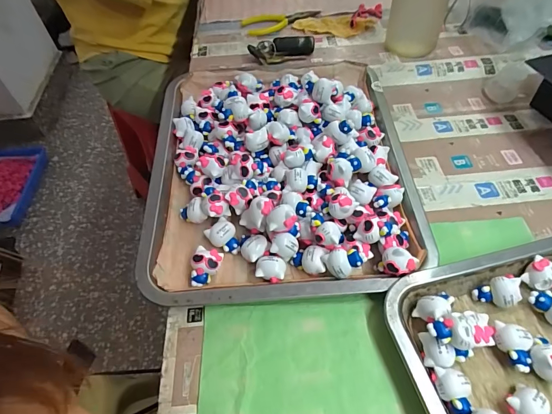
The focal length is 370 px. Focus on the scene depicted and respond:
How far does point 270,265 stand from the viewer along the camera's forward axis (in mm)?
313

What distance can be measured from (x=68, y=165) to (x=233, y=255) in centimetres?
153.6

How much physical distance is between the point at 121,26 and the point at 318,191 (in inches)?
26.92

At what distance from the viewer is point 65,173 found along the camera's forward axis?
1.576 m

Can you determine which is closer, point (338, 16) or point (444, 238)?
point (444, 238)

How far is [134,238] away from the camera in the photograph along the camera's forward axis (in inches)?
50.56

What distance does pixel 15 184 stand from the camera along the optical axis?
61.31 inches

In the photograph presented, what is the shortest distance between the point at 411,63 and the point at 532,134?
0.170m

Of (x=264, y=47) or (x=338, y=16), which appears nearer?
(x=264, y=47)

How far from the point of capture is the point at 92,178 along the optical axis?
1.549 m

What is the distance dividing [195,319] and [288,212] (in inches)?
4.69

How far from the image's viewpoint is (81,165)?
5.172 feet

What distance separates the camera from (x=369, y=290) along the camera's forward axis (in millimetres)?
299

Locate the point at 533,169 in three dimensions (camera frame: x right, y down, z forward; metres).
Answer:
(0.276, -0.040, 0.394)

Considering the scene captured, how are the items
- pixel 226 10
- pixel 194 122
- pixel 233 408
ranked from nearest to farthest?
pixel 233 408
pixel 194 122
pixel 226 10

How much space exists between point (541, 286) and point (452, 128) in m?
0.213

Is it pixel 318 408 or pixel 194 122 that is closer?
pixel 318 408

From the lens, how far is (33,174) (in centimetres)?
157.9

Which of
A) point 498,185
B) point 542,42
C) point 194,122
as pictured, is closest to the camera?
point 498,185

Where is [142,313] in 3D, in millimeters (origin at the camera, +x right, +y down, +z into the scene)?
(-403, 320, 1109)

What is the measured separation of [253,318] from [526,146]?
361 millimetres

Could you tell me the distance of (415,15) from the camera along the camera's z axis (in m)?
0.489

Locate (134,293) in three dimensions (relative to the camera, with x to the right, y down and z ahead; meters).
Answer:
(-0.448, 0.272, 1.162)
